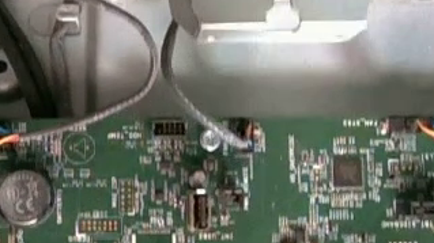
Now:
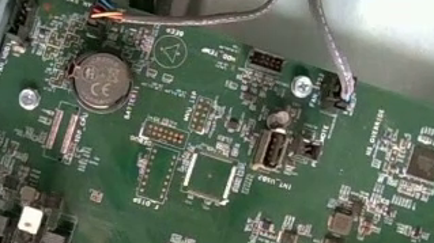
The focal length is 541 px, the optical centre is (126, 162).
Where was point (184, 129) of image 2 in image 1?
[115, 215]
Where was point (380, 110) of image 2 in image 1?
[289, 137]
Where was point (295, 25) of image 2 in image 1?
[189, 81]
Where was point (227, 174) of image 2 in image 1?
out of view
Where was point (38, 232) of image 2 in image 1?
out of view
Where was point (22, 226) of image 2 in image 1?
out of view
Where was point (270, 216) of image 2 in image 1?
out of view
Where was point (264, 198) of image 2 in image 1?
out of view
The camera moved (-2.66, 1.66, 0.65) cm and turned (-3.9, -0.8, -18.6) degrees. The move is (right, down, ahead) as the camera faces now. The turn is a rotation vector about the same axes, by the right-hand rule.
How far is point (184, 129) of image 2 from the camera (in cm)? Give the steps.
In image 1: (115, 215)
Lens distortion: small
With the camera's turn undone = (115, 215) rotated by (3.9, 0.8, 18.6) degrees = (112, 174)
Parallax in x = 112 - 184 = -72 px
Pixels from centre = 112 - 126 = -14 px
Depth = (focal length * move right - pixels from centre * move ahead) / parallax = (541 * (-2.66) - (-14) * 0.65) / (-72) = (-1439.06 - (-9.1)) / (-72) = -1429.96 / (-72) = 19.9 cm
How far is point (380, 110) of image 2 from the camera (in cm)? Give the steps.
In image 1: (289, 137)
Lens distortion: small
With the camera's turn undone = (289, 137) rotated by (3.9, 0.8, 18.6) degrees = (303, 155)
Parallax in x = 303 - 380 = -77 px
Pixels from centre = 303 - 126 = 177 px
Depth = (focal length * move right - pixels from centre * move ahead) / parallax = (541 * (-2.66) - 177 * 0.65) / (-77) = (-1439.06 - 115.05) / (-77) = -1554.11 / (-77) = 20.2 cm
